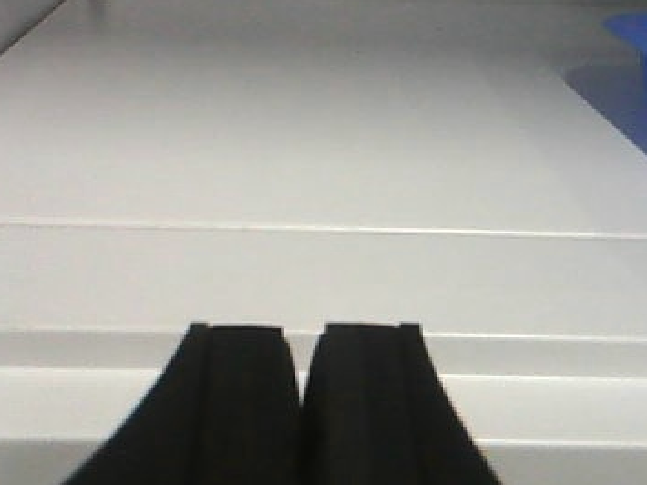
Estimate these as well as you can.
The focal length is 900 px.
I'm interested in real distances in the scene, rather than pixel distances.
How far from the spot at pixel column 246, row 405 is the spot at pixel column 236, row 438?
0.6 cm
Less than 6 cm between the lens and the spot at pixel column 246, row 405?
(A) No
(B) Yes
A
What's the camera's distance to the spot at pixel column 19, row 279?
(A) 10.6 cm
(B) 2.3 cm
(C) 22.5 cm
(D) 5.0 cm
C
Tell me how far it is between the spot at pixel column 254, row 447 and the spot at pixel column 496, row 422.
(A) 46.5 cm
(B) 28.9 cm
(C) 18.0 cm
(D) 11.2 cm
D
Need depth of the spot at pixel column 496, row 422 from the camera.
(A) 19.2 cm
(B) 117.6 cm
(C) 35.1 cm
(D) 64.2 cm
A
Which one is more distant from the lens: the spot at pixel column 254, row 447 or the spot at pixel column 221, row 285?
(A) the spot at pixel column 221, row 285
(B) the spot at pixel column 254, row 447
A
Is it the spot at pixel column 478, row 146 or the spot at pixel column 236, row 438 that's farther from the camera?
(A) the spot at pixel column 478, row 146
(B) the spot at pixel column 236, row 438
A
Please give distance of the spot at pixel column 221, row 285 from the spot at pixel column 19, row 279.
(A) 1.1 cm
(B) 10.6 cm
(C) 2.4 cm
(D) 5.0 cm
D
